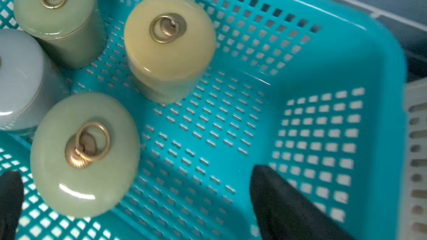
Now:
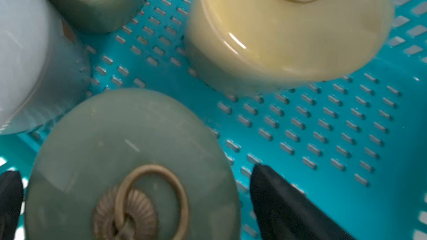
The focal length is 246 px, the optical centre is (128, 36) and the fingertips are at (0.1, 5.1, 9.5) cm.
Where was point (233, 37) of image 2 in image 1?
[141, 65]
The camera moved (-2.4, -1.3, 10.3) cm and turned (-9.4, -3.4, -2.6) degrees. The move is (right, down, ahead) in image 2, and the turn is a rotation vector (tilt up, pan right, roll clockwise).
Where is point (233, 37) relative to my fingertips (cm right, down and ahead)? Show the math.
Same point in image 1: (141, 65)
Lens distortion: small
Without the rotation = (141, 65) rotated by (9.4, 3.4, 2.6) degrees = (155, 25)
Parallax in x = 155 - 233 = -78 px
Pixels from centre = 155 - 128 = 27 px
Depth = (focal length * move right - pixels from centre * move ahead) / parallax = (246 * (-2.4) - 27 * 10.3) / (-78) = (-590.4 - 278.1) / (-78) = -868.5 / (-78) = 11.1 cm
Right of the camera = (x - centre x) * depth / focal length = (233 - 128) * 11.1 / 246 = 4.7 cm
Down from the camera = (y - centre y) * depth / focal length = (37 - 36) * 11.1 / 246 = 0.0 cm
Offset = (right, down, depth) - fingertips = (4.7, 0.0, 11.1) - (0.1, 5.1, 9.5) = (4.6, -5.1, 1.6) cm
Is that point where the fingertips would close? no
